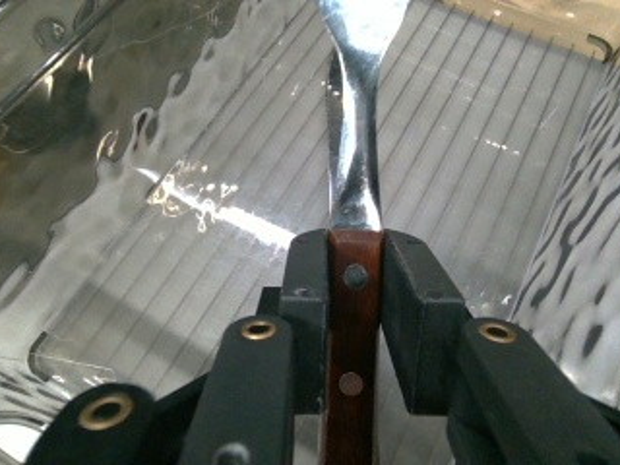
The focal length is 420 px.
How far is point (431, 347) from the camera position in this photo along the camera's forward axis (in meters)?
0.067

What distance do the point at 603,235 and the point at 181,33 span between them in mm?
151

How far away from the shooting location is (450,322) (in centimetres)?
6.6

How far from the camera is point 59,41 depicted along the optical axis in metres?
0.134

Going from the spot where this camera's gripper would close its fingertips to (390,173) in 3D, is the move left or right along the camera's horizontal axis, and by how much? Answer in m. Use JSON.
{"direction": "right", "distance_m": 0.025}

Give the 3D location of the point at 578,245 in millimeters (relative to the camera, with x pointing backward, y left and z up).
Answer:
(-131, -84, -4)

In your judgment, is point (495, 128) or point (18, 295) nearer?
point (18, 295)

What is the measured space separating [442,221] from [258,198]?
7.6cm

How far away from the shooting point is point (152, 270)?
0.539ft

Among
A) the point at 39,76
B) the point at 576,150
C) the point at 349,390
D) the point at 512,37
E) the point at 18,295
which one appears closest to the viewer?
the point at 349,390

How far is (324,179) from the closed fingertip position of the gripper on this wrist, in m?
0.072

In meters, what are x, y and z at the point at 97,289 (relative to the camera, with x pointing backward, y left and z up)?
(-0.162, 0.082, -0.022)

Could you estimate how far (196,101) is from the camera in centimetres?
17.7

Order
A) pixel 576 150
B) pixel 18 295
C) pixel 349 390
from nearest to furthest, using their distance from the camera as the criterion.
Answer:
1. pixel 349 390
2. pixel 18 295
3. pixel 576 150

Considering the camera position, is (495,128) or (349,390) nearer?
(349,390)

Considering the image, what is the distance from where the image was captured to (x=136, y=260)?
0.544 feet

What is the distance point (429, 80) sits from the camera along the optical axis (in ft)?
0.650

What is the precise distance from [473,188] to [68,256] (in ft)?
0.543

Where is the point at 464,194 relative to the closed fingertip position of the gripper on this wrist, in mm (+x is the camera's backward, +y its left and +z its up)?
(-62, -55, 22)

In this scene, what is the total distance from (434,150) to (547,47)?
86 mm

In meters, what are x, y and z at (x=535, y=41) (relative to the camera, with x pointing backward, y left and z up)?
(-0.207, -0.112, 0.095)

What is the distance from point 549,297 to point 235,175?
0.125 meters

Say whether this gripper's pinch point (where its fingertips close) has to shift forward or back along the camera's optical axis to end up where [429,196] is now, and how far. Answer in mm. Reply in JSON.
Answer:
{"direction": "forward", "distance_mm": 62}

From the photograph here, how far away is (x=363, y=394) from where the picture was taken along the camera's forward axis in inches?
3.26

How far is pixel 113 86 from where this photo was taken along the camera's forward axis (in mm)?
139

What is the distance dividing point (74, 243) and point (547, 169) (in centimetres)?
19.7

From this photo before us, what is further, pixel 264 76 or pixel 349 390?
pixel 264 76
